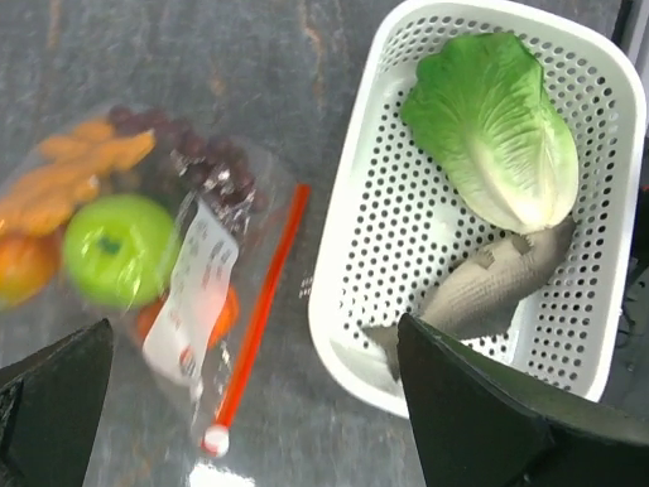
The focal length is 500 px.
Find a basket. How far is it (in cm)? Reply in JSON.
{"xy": [398, 227], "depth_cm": 47.1}
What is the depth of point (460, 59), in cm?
41.1
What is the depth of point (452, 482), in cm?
10.8
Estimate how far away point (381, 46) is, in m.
0.410
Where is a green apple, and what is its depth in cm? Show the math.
Pixel: (120, 240)
Edge pixels: (63, 251), (178, 251)
Span in pixels = 178 - 63 = 115 px
Actual span: about 7.4 cm
Depth = focal length * actual span / span in pixels = 500 * 7.4 / 115 = 32.2 cm
